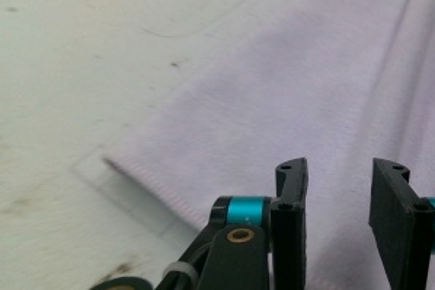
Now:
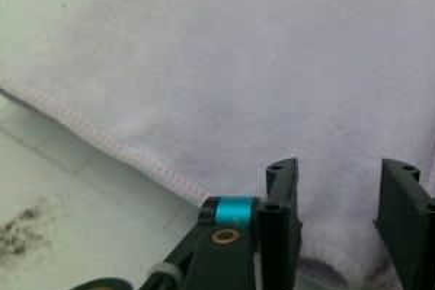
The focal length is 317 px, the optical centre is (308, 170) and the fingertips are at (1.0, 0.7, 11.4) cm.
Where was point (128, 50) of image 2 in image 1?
[210, 136]
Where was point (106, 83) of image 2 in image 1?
[192, 163]
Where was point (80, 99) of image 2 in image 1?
[174, 178]
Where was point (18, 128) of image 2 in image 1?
[114, 192]
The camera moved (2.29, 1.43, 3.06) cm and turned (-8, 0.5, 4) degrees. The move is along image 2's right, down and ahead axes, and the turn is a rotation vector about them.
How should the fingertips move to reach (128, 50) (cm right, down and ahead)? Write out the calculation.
Same point in image 1: (210, 136)
Lens distortion: small
Corrected for the turn = (210, 136) rotated by (8, -0.5, -4) degrees = (201, 97)
Parallax in x = 201 - 128 = 73 px
Pixels from centre = 201 - 308 = -107 px
Depth = (focal length * move right - pixels from centre * move ahead) / parallax = (317 * 2.29 - (-107) * 3.06) / 73 = (725.93 - (-327.42)) / 73 = 1053.35 / 73 = 14.4 cm
Right of the camera = (x - centre x) * depth / focal length = (128 - 308) * 14.4 / 317 = -8.2 cm
Down from the camera = (y - centre y) * depth / focal length = (50 - 170) * 14.4 / 317 = -5.5 cm
Offset = (right, down, depth) - fingertips = (-8.2, -5.5, 14.4) - (1.0, 0.7, 11.4) = (-9.2, -6.2, 3.0) cm
Between the fingers? no
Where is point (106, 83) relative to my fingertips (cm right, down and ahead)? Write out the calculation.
Same point in image 1: (192, 163)
Lens distortion: small
Corrected for the turn = (192, 163) rotated by (8, -0.5, -4) degrees = (186, 127)
Parallax in x = 186 - 106 = 80 px
Pixels from centre = 186 - 308 = -122 px
Depth = (focal length * move right - pixels from centre * move ahead) / parallax = (317 * 2.29 - (-122) * 3.06) / 80 = (725.93 - (-373.32)) / 80 = 1099.25 / 80 = 13.7 cm
Right of the camera = (x - centre x) * depth / focal length = (106 - 308) * 13.7 / 317 = -8.7 cm
Down from the camera = (y - centre y) * depth / focal length = (83 - 170) * 13.7 / 317 = -3.8 cm
Offset = (right, down, depth) - fingertips = (-8.7, -3.8, 13.7) - (1.0, 0.7, 11.4) = (-9.7, -4.5, 2.3) cm
Between the fingers? no
